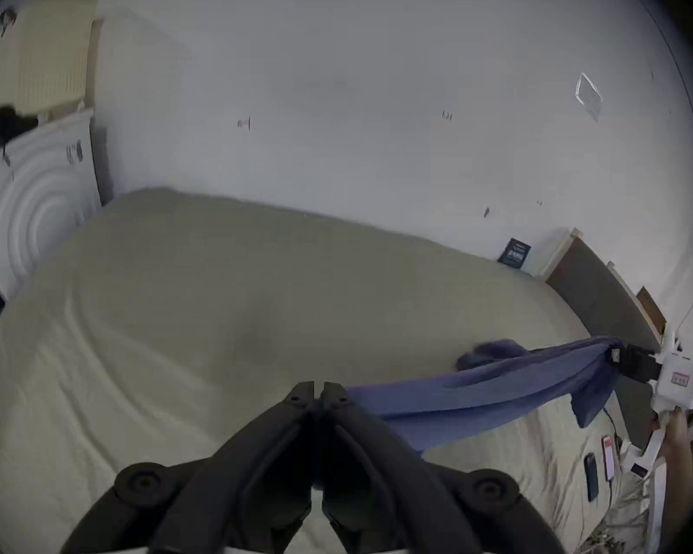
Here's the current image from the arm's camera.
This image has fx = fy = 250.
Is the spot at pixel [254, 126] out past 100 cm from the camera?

No.

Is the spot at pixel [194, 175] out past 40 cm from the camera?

Yes.

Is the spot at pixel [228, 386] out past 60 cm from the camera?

No.

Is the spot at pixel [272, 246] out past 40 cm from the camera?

Yes.

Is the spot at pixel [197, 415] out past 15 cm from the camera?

Yes.

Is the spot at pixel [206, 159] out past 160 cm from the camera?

No.

